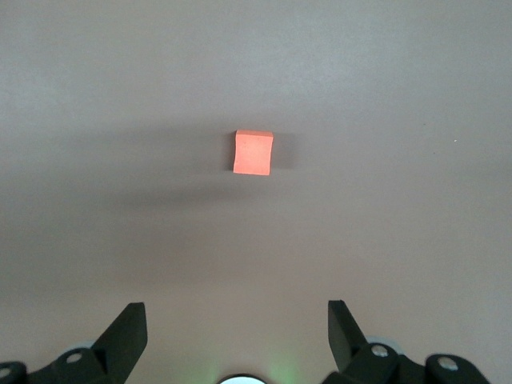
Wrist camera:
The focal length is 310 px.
In my own camera frame, to point at the orange block at pixel (253, 152) I have to go up.
The axial distance from the jaws to the orange block at pixel (253, 152) is 13.4 inches.
